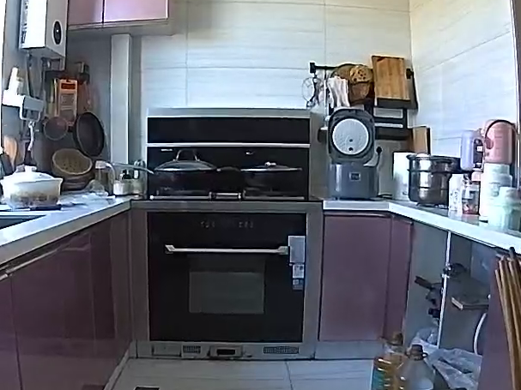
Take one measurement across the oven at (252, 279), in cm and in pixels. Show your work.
Physical size ≈ 84.3 cm
Edge pixels: (146, 278), (319, 280)
Size in pixels = √((319 - 146)² + (280 - 278)²) = 173 px
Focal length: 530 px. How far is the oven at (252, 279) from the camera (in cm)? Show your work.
Depth = focal length × physical size / size in pixels = 530 × 84.3 / 173 = 258.3 cm
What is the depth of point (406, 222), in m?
2.324
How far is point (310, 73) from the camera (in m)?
2.946
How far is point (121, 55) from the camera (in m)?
2.883
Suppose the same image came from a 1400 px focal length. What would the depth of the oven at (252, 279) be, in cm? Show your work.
Depth = focal length × physical size / size in pixels = 1400 × 84.3 / 173 = 682.2 cm
